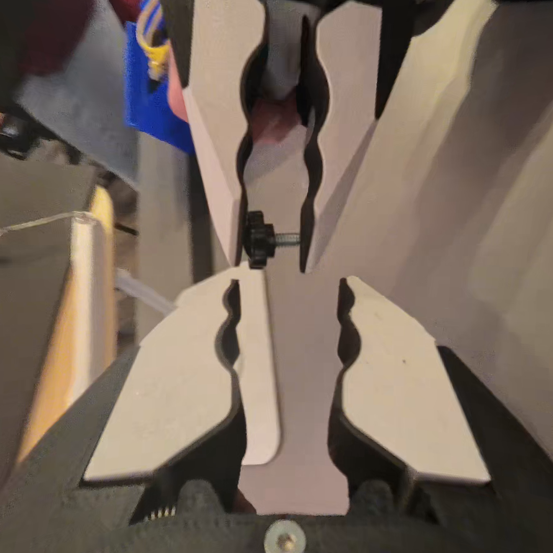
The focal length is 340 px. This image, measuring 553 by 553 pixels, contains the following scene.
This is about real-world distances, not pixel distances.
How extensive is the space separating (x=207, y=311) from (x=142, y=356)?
0.080 ft

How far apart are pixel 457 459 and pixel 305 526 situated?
33 millimetres

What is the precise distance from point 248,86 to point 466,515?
14.7 cm

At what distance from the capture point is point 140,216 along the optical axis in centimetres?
62.8

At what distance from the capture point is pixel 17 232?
306mm

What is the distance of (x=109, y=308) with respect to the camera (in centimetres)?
28.5

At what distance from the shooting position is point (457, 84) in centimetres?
31.0

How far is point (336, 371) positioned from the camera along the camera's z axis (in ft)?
1.002

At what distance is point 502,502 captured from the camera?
52 mm

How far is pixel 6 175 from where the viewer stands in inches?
13.33

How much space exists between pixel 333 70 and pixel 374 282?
20.4 centimetres

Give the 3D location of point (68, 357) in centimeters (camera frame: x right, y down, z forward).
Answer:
(-15.3, 6.2, 25.0)

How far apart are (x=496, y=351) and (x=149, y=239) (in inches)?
20.63

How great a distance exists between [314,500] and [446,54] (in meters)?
0.423

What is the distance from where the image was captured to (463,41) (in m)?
0.318

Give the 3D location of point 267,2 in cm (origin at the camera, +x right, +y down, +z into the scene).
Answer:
(-0.3, -11.0, 15.1)

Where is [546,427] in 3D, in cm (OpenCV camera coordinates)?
(17.5, 9.9, 20.2)

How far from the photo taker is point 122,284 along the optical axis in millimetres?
346
